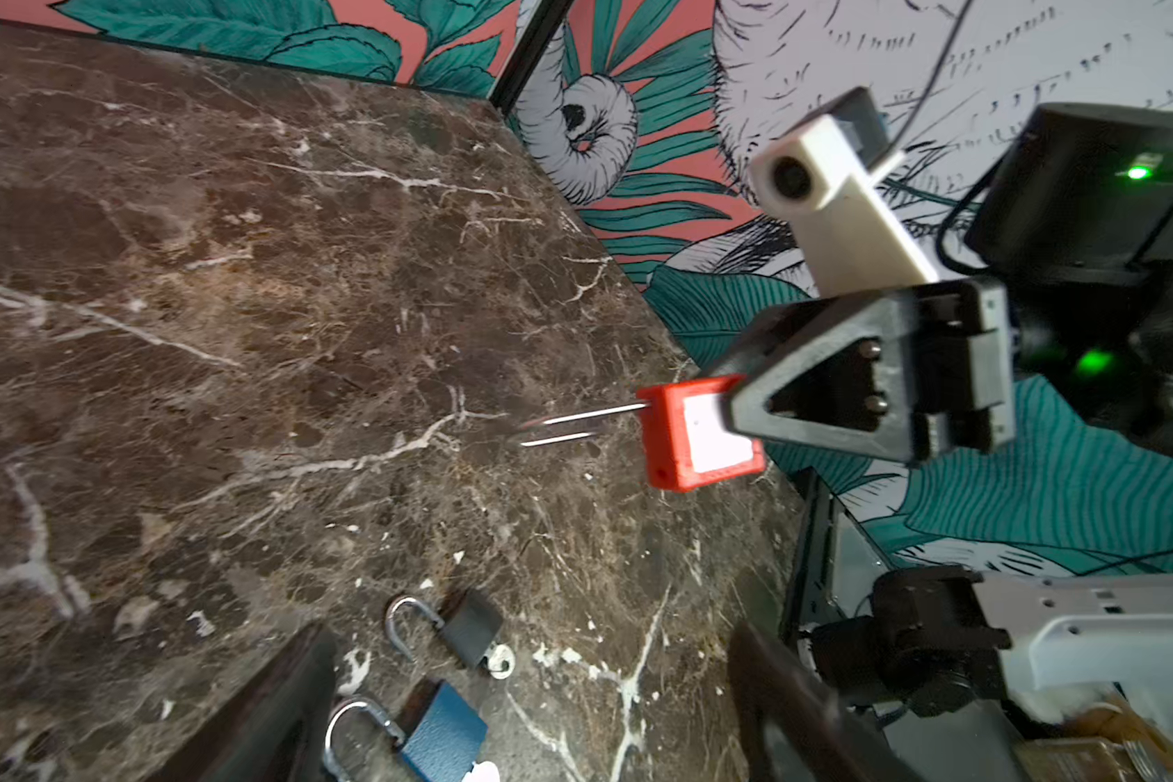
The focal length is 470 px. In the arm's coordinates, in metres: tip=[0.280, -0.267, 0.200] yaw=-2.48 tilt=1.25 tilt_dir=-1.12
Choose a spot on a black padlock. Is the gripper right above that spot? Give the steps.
Black padlock: at (468, 631)
Going straight down, the gripper lands at: (300, 748)
Gap right in the image ≈ 0.075 m
Gap up in the image ≈ 0.053 m
Image right, in the arm's axes = (cos(yaw), sin(yaw)) = (cos(-2.48), sin(-2.48)) = (-0.789, -0.614)
Image up, in the arm's axes = (-sin(yaw), cos(yaw)) = (0.614, -0.789)
Move = gap right * image right + gap up * image up = 0.075 * (-0.789, -0.614) + 0.053 * (0.614, -0.789) = (-0.027, -0.088) m
Target = tip + move = (0.280, -0.267) + (-0.027, -0.088) = (0.253, -0.355) m
Length of the move = sqrt((-0.027)^2 + (-0.088)^2) = 0.092 m
Lined up (within 0.02 m)? 0.092 >= 0.02, so no
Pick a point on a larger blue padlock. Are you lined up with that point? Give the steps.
Larger blue padlock: at (441, 750)
Going straight down, the gripper lands at: (300, 748)
Gap right in the image ≈ 0.064 m
Gap up in the image ≈ 0.001 m
Image right, in the arm's axes = (cos(yaw), sin(yaw)) = (cos(-2.48), sin(-2.48)) = (-0.789, -0.614)
Image up, in the arm's axes = (-sin(yaw), cos(yaw)) = (0.614, -0.789)
Move = gap right * image right + gap up * image up = 0.064 * (-0.789, -0.614) + 0.001 * (0.614, -0.789) = (-0.050, -0.040) m
Target = tip + move = (0.280, -0.267) + (-0.050, -0.040) = (0.230, -0.307) m
Length of the move = sqrt((-0.050)^2 + (-0.040)^2) = 0.064 m
Lined up (within 0.02 m)? 0.064 >= 0.02, so no
